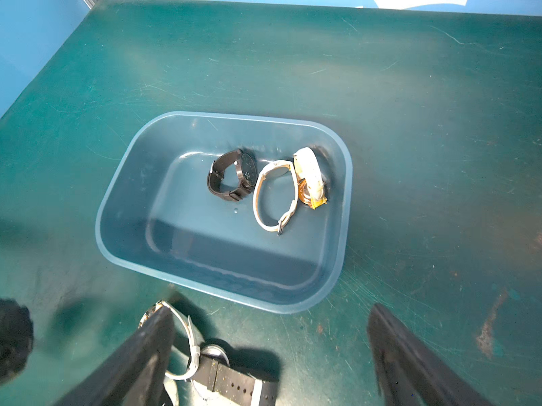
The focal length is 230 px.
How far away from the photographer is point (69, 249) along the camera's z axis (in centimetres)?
29.6

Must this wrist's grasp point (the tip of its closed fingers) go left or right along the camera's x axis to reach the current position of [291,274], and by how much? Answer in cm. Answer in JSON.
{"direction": "right", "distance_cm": 2.4}

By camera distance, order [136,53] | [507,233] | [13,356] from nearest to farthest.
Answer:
[13,356], [507,233], [136,53]

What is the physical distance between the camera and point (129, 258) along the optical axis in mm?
217

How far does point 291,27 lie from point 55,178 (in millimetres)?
446

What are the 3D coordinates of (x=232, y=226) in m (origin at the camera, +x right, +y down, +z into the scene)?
(-0.046, 0.026, 0.270)

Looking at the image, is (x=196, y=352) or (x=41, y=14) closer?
(x=196, y=352)

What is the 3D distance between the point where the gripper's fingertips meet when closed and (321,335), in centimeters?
15.4

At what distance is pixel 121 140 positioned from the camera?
1.144 ft

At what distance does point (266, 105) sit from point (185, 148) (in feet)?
0.423

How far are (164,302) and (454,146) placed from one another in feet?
1.190

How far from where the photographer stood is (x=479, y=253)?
22.7cm

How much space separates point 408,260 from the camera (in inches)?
9.23

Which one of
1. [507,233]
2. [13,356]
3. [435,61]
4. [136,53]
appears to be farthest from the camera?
[136,53]

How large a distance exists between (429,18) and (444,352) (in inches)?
16.19

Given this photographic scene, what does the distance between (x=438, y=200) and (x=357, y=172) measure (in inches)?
3.42

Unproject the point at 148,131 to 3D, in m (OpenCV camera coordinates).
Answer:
(-0.142, -0.078, 0.257)

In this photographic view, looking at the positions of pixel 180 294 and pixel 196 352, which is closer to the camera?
pixel 196 352

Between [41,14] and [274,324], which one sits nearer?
[274,324]

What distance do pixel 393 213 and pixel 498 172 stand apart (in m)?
0.118

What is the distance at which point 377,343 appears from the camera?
3.64 inches

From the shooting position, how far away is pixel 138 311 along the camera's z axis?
25.5 cm

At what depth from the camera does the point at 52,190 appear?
33.6 cm

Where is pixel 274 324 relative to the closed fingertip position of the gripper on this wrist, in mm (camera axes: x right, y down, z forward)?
(6, 65, 135)

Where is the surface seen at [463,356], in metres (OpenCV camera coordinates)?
(0.164, 0.122, 0.203)

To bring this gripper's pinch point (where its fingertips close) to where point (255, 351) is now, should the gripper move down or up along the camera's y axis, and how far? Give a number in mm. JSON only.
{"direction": "down", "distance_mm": 88}

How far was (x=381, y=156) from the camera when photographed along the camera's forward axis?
27.5 cm
